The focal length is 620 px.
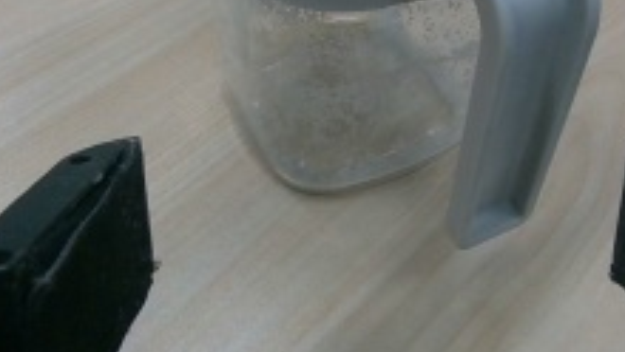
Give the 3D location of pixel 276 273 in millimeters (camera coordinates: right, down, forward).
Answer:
(-9, 25, 163)

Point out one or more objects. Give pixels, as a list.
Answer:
- grey handle [521, 69]

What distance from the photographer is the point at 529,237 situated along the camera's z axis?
0.561ft

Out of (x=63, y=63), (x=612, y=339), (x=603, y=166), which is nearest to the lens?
(x=612, y=339)

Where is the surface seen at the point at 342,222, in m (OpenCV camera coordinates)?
(0.008, 0.013, 0.173)

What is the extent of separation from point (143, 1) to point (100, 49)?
0.097ft

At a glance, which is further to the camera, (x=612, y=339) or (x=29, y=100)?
(x=29, y=100)

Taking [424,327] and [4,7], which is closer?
[424,327]

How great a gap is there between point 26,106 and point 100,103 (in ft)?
0.075

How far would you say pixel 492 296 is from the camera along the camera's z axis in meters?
0.160

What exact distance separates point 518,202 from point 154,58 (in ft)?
0.429

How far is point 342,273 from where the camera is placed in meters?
0.164

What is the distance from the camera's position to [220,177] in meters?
0.182

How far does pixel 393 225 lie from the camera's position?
0.567ft

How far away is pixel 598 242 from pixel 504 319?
0.124 ft

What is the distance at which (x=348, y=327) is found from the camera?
155 mm

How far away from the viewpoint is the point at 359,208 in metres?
0.176

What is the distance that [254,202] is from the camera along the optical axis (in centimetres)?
17.7
